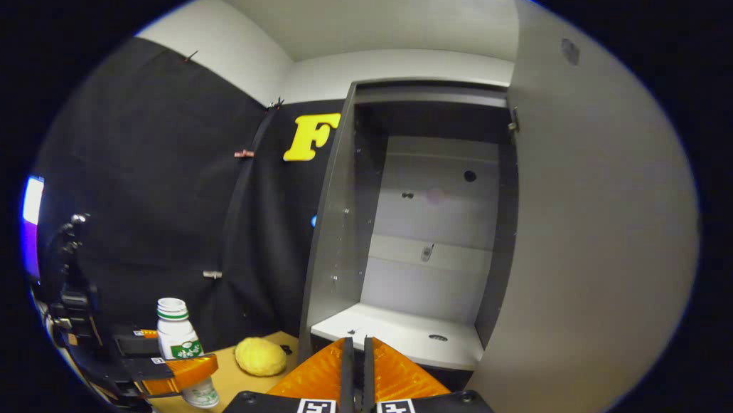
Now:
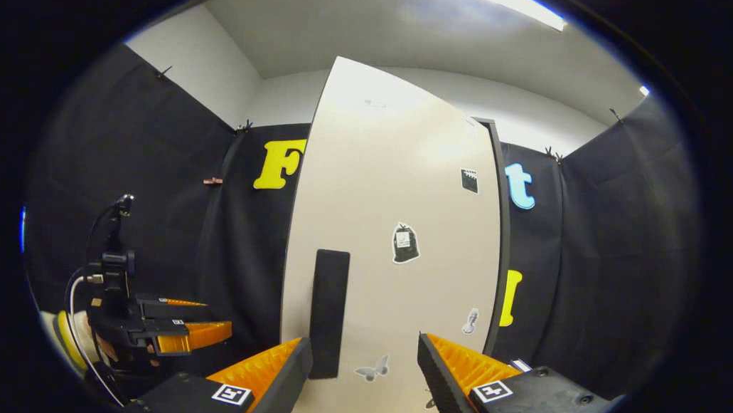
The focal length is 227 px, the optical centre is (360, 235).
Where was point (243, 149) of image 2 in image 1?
[274, 124]
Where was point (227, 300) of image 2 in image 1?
[251, 269]
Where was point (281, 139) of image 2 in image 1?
[312, 114]
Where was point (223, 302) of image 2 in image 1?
[247, 270]
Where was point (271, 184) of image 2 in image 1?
[301, 155]
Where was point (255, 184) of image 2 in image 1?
[285, 156]
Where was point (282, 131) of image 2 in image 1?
[313, 106]
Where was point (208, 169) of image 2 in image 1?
[239, 142]
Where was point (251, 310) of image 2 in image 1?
[273, 280]
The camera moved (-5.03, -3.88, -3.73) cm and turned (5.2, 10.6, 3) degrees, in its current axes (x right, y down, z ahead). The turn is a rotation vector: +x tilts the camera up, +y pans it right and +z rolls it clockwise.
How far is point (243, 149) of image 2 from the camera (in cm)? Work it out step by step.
Same point in image 1: (274, 124)
Lens distortion: too large to triangulate
Depth by eye: about 97.6 cm
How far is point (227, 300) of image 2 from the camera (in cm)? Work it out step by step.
Same point in image 1: (251, 269)
Lens distortion: too large to triangulate
Depth by eye: about 81.1 cm
